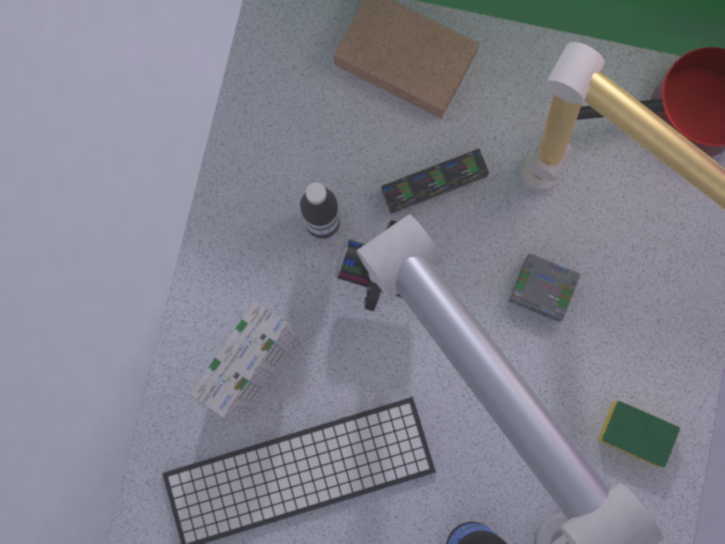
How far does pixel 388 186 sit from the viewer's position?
1.811 meters

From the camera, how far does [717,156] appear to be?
1.851 m

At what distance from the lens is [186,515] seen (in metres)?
1.752

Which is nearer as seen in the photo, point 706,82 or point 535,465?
point 535,465

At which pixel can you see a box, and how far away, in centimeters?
[406, 54], 182.9 centimeters

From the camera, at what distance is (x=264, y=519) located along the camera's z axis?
5.752ft

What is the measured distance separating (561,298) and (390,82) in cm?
46.5

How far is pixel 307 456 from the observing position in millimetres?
1765

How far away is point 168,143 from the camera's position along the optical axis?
2.707m

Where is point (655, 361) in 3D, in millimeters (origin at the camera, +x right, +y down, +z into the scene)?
(493, 150, 1801)

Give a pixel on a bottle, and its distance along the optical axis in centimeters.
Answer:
(320, 211), 166.8 centimeters

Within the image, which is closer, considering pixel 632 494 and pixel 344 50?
pixel 632 494

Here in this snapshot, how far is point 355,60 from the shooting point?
1.828 m

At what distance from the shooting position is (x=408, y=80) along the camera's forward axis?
1822 mm

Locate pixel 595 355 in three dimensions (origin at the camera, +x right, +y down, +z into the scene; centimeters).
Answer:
(39.3, 14.1, 180.3)

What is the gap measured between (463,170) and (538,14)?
1.199 ft

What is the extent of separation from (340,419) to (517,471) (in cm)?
30.6

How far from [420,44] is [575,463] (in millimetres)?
878
